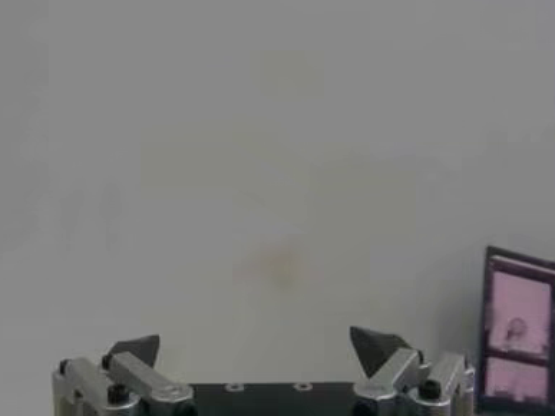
[INFO] est. distance the surface at (304, 35) to the surface at (125, 29): 29 cm
[INFO] sensor-to-surface at (353, 68) distance: 82 cm
[INFO] closest between the surface at (304, 35) and the surface at (532, 69): The surface at (304, 35)
